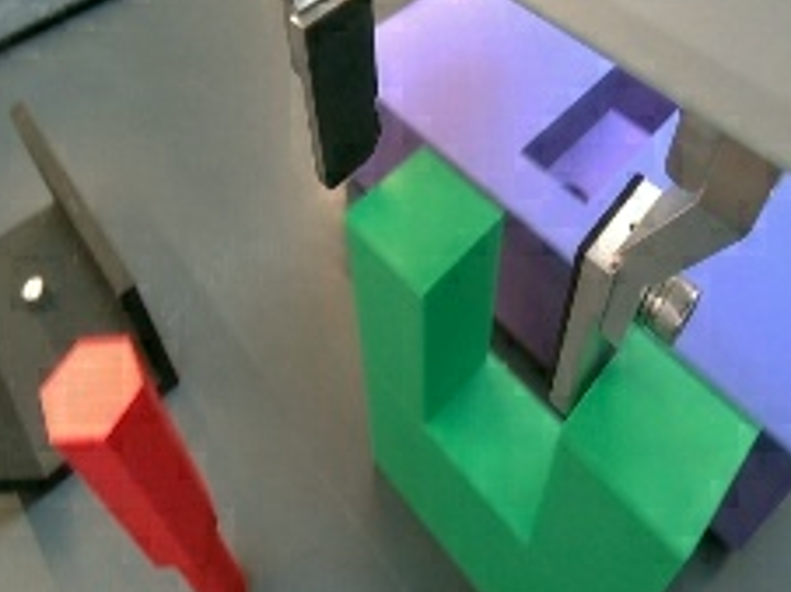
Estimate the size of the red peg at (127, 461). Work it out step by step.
True span ≈ 7.1 cm
Opposite edges: (70, 347), (189, 585)
Span in the image = √((189 - 70)² + (585 - 347)²) = 266 px
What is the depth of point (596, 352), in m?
0.120
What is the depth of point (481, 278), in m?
0.149
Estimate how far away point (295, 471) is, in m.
0.221
